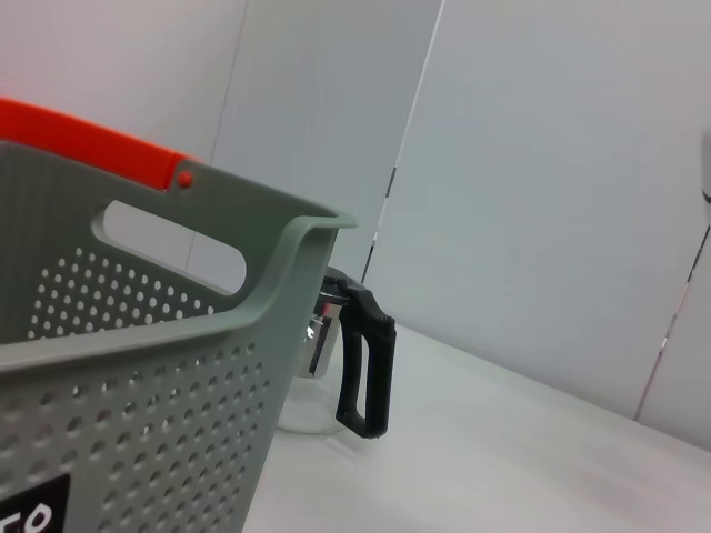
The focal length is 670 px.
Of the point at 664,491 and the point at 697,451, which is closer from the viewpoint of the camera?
the point at 664,491

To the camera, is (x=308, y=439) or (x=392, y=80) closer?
(x=308, y=439)

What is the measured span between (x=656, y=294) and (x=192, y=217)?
2.084ft

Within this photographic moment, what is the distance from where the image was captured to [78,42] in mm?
452

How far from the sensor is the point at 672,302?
0.807 metres

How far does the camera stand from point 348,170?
83.0cm

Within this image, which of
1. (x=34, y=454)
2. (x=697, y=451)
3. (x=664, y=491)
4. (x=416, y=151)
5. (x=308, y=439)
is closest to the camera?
(x=34, y=454)

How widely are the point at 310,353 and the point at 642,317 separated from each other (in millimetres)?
485

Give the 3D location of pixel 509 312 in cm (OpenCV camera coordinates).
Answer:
(21.1, 5.4, 88.4)

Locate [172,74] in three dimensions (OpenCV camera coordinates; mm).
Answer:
(-135, -152, 529)

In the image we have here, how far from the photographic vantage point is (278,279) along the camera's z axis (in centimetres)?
24.8

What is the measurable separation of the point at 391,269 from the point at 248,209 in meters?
0.603

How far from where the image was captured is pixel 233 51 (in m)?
0.580

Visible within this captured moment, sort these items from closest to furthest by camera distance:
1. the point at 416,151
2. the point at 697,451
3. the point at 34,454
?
1. the point at 34,454
2. the point at 697,451
3. the point at 416,151

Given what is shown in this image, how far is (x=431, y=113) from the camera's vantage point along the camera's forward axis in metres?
0.895

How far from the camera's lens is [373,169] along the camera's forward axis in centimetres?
88.8

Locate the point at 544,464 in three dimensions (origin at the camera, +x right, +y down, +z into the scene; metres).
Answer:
(0.175, 0.172, 0.603)

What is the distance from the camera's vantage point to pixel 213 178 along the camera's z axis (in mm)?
363

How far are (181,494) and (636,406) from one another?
2.349 feet

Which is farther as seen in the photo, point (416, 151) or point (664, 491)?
point (416, 151)

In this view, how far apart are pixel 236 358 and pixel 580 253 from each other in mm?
679

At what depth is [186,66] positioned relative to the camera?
537 millimetres

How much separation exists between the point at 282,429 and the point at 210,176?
0.230 metres
